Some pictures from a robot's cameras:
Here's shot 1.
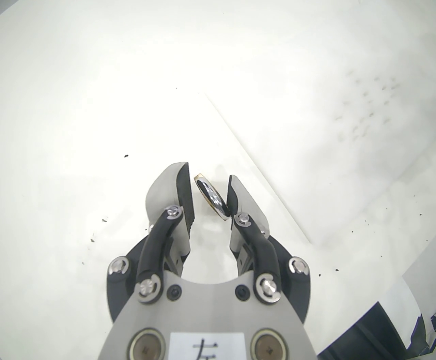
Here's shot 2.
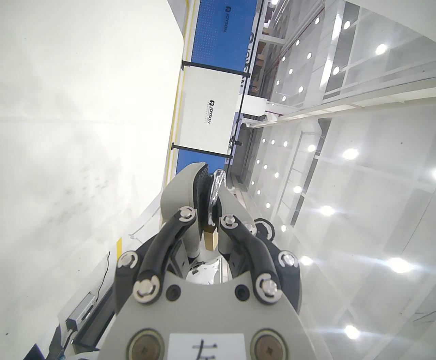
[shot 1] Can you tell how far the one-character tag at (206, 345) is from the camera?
Somewhere near 1.8 inches.
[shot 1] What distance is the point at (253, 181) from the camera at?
6.7 inches from the camera.
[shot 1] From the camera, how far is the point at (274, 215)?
Close to 6.6 inches.
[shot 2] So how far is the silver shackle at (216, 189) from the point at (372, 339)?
It's about 162.8 inches.
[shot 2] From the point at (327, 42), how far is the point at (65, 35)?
About 202.9 inches.
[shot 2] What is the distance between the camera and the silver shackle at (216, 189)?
Approximately 4.6 inches.
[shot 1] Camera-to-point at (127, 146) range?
Approximately 6.7 inches.
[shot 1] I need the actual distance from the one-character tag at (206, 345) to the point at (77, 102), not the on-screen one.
I'd say 9.3 inches.
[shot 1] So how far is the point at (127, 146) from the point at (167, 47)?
Approximately 4.7 inches.
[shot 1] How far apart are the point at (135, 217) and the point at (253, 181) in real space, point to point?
Just about 5.1 inches.
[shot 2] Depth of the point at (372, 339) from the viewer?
Approximately 85.9 inches.
